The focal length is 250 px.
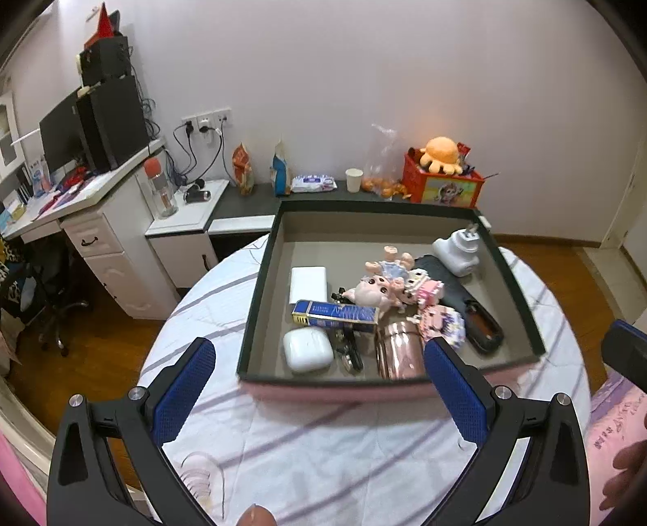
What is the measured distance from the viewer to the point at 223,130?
0.954 m

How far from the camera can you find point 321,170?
3.673 ft

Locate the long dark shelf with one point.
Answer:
[257,199]

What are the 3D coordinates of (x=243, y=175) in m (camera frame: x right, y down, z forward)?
(-0.343, -0.381, 1.009)

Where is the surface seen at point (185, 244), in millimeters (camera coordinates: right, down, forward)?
(-560, -77, 910)

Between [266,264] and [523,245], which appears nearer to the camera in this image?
[266,264]

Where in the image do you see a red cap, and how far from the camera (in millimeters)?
(153, 167), 760 millimeters

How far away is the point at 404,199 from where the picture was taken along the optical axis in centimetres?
103.5

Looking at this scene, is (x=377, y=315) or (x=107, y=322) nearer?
(x=377, y=315)

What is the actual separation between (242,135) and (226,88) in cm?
23.6

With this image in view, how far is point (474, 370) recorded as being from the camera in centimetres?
7.7

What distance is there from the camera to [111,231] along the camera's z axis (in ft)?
2.146

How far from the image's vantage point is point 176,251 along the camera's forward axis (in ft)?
3.068

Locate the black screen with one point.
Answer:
[60, 136]

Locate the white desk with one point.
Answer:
(99, 190)

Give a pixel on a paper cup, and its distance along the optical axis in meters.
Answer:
(354, 179), 1.035 meters

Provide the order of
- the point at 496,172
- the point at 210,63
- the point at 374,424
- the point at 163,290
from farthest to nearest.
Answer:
the point at 496,172, the point at 163,290, the point at 210,63, the point at 374,424

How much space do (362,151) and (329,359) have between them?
103.5 centimetres

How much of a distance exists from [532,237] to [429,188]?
1.254 metres

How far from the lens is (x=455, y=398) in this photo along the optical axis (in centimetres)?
7.5

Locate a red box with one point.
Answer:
(443,183)

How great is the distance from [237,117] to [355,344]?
3.512 feet

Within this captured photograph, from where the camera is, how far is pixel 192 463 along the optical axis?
14.6 cm
